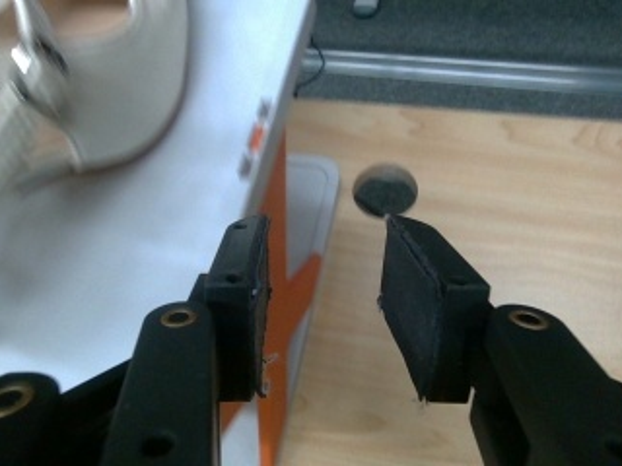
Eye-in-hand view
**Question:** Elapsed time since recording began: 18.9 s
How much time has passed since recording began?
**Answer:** 18.9 seconds have passed since recording began.

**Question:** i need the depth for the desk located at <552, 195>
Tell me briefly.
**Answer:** 12.4 inches.

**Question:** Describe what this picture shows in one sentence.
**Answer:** A black two-fingered gripper is held above a light wood surface, next to a white and orange structure with a pale, blurry item on top of it.

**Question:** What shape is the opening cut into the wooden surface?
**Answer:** Round

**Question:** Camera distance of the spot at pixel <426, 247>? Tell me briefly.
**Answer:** Roughly 3.5 inches.

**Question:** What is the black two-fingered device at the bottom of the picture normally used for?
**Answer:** It is used to grasp and hold objects.

